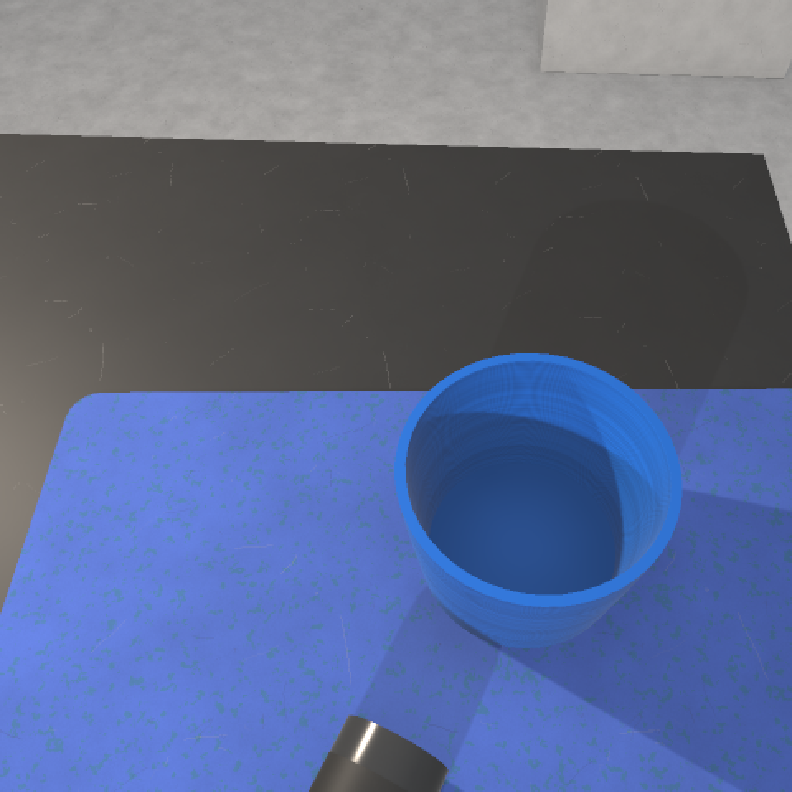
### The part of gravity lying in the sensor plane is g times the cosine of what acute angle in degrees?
Approximately 55 degrees

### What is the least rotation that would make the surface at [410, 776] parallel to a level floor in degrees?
Approximately 32 degrees

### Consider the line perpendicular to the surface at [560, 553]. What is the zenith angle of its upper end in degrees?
Approximately 0 degrees

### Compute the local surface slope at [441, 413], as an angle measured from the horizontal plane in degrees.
Approximately 85 degrees

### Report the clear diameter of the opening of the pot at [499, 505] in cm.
Approximately 10.8 cm

